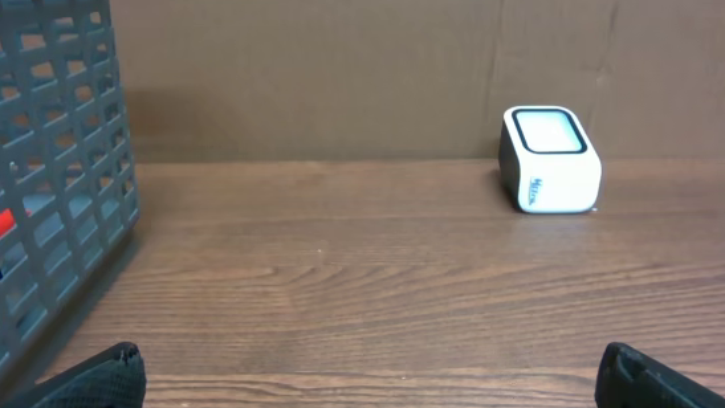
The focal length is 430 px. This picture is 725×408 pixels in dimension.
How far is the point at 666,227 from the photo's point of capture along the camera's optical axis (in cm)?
45.3

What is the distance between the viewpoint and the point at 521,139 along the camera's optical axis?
0.488 metres

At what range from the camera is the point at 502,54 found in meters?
0.562

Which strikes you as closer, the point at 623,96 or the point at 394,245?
the point at 394,245

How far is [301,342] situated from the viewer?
1.049 feet

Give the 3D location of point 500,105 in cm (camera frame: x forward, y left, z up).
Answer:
(59.3, -18.9, 13.5)

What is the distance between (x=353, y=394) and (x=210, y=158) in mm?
460

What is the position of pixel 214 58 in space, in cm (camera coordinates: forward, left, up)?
(57.2, 19.6, 19.1)

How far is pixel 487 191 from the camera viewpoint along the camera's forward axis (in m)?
0.534

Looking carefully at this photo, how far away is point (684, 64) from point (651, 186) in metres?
0.174

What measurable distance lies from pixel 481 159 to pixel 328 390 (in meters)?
0.436

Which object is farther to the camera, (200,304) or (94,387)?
(200,304)

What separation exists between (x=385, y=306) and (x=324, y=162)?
1.028 feet

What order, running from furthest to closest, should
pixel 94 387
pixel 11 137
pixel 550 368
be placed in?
pixel 550 368
pixel 11 137
pixel 94 387

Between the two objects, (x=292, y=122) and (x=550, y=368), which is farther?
(x=292, y=122)

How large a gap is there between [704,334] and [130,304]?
1.503ft

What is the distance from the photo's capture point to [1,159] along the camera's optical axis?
0.237 m

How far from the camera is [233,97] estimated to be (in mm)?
596

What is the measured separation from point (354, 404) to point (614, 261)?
286 millimetres

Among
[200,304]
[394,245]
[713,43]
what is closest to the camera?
[200,304]

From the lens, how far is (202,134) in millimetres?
620

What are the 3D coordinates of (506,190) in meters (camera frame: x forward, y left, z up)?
(0.536, -0.180, 0.017)

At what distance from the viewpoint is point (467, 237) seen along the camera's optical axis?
0.444 metres
